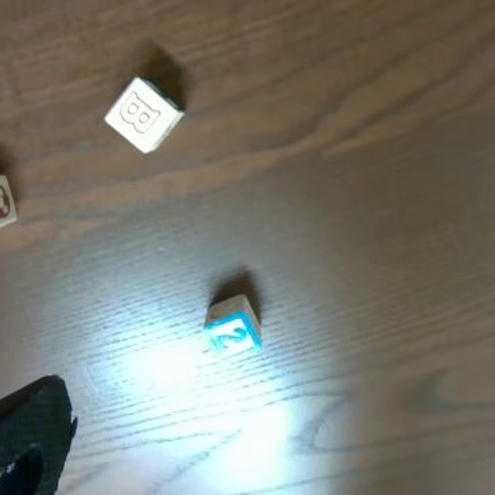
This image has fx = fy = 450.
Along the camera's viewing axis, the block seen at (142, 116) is 24.8 cm out.
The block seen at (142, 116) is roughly 3.2 cm across.
